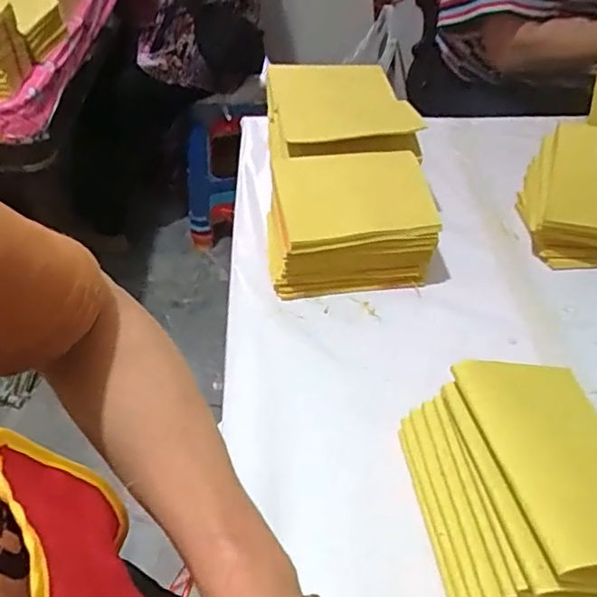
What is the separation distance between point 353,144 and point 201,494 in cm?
47.0

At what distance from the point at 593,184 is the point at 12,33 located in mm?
1065

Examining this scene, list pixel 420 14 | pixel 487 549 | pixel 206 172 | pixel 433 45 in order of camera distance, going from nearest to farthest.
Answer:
1. pixel 487 549
2. pixel 433 45
3. pixel 420 14
4. pixel 206 172

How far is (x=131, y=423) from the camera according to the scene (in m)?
0.313

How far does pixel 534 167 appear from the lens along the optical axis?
27.25 inches

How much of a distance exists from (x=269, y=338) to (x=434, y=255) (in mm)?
210

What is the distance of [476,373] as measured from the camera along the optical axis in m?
0.448

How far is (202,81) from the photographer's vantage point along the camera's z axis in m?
1.696

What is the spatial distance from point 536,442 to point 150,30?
1714mm

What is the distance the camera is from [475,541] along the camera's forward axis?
1.330 ft

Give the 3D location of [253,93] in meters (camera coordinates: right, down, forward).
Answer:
(-0.126, -0.578, 1.669)

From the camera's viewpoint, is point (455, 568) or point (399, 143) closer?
point (455, 568)

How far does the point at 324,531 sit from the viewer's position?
56.7 centimetres

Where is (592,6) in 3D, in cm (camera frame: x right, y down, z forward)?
(51.9, -51.4, 104.4)

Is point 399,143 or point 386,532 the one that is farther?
point 399,143

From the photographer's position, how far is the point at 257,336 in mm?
589

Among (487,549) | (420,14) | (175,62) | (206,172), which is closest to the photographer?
(487,549)

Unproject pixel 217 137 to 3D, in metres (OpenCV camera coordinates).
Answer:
(-0.266, -0.527, 1.942)

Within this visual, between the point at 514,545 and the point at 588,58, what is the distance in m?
0.903

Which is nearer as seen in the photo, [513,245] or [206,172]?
[513,245]

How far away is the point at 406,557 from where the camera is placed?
546mm

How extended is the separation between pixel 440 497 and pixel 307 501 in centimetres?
16.9

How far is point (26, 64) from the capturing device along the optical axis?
1186mm
